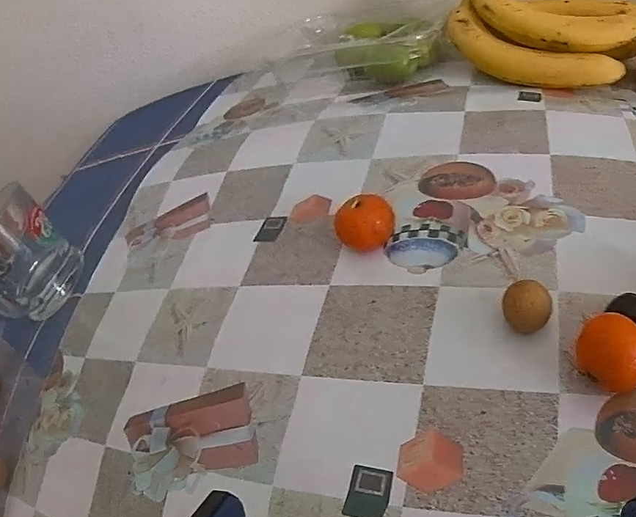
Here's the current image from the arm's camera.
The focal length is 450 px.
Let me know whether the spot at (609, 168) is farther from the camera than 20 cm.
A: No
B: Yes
B

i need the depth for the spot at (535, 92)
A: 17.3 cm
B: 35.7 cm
B

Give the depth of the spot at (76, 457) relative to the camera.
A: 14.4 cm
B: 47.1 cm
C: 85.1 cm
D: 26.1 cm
D

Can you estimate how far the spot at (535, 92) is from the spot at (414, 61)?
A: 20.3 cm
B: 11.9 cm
B

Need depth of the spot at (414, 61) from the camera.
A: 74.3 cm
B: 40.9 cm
B

